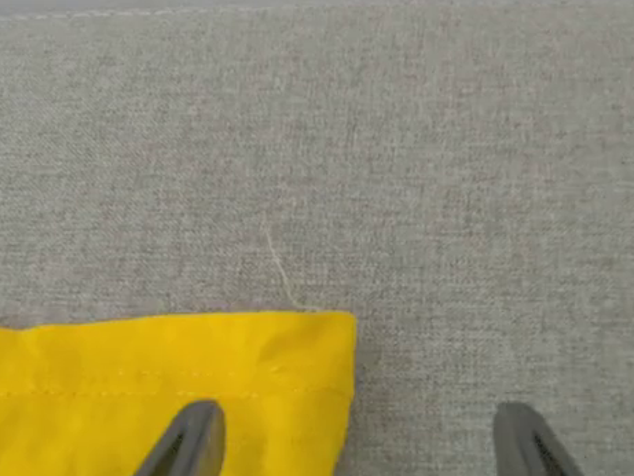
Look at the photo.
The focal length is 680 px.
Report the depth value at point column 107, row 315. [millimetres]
Looks like 159 millimetres.

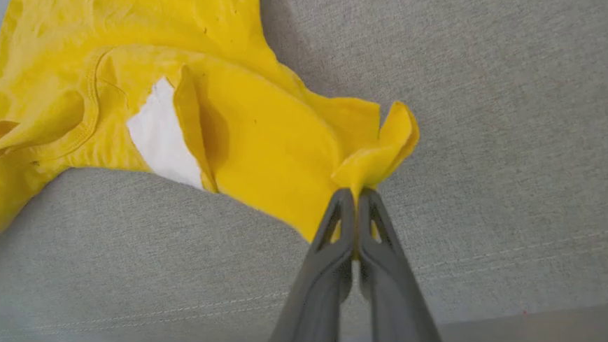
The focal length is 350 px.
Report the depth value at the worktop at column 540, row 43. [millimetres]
Looks like 138 millimetres.

